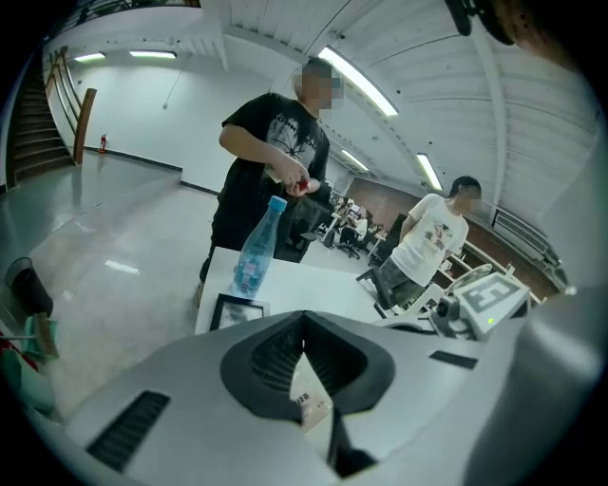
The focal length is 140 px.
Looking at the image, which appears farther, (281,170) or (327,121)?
(327,121)

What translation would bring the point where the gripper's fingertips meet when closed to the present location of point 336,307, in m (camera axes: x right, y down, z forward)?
(0.100, 0.153, 0.310)

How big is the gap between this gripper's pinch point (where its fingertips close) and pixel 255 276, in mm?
195

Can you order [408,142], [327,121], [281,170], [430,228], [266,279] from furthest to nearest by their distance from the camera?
[327,121] > [408,142] > [430,228] > [281,170] > [266,279]

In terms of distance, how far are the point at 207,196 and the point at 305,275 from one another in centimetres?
310.7

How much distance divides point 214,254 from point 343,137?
15.652 feet

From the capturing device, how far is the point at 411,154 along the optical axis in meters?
2.460

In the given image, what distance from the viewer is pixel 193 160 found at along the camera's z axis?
2.362m

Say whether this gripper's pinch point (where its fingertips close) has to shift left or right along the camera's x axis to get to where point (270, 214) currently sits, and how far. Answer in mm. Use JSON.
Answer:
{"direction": "left", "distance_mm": 64}

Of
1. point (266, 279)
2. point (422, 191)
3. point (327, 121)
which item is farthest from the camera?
point (422, 191)

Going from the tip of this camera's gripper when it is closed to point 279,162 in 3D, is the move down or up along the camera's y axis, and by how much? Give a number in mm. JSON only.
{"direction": "up", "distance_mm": 323}

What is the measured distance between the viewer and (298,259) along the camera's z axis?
3.808 ft

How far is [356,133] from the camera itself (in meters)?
3.022

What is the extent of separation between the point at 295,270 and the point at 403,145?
354.5 cm

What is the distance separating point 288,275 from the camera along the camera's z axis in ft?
1.494

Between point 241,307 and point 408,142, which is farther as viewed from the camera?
point 408,142

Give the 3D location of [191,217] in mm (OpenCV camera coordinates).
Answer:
(-1594, -343, 1740)

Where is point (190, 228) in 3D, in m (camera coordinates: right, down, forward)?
(-1.425, -0.171, 1.547)

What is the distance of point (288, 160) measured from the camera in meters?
0.451

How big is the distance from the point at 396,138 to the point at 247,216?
333.9 centimetres

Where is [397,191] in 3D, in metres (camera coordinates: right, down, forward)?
(3.215, -1.711, 4.177)

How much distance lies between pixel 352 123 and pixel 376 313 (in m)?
3.855

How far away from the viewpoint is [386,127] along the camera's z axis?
2.037 metres

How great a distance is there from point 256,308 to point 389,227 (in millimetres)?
4923

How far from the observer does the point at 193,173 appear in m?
2.491

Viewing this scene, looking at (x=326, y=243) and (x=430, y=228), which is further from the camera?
(x=326, y=243)

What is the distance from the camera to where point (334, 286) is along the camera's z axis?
52.4cm
